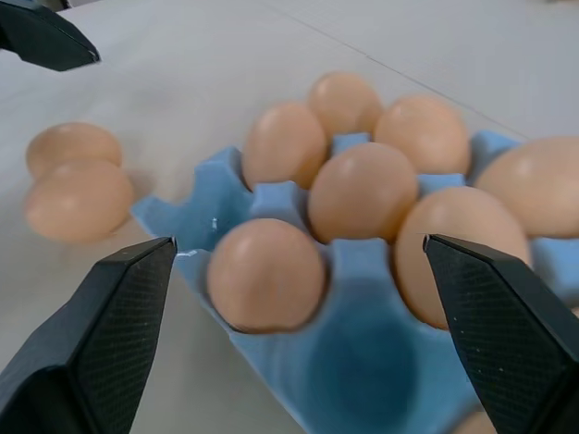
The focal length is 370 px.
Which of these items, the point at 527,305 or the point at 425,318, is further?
the point at 425,318

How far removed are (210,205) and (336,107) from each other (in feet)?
0.259

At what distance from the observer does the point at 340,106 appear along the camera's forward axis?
0.182 m

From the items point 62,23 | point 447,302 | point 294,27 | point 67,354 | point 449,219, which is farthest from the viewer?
point 294,27

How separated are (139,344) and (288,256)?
0.177ft

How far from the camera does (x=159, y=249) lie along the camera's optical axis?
92 millimetres

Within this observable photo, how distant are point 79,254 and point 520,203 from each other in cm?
20.2

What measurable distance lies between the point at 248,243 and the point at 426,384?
0.068 m

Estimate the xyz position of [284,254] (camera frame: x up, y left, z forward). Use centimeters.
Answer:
(-1.2, 0.2, 11.7)

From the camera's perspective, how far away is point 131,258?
0.077 metres

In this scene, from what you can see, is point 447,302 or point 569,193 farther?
point 569,193

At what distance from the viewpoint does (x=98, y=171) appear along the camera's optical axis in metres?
0.181

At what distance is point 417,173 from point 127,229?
0.487ft

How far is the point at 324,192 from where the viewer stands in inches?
5.47

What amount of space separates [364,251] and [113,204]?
5.11 inches

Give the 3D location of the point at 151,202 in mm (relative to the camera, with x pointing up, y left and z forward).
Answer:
(7, 61, 159)

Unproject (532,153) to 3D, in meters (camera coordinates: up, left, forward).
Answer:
(0.024, -0.091, 0.137)

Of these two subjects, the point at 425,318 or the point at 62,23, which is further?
the point at 62,23

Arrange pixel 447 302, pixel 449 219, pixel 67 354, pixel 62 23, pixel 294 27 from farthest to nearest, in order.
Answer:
pixel 294 27 → pixel 62 23 → pixel 449 219 → pixel 447 302 → pixel 67 354

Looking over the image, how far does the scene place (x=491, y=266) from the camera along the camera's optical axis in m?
0.073

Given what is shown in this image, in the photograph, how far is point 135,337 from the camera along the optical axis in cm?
7.3

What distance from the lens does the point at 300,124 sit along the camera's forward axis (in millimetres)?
167

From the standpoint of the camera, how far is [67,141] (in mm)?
187
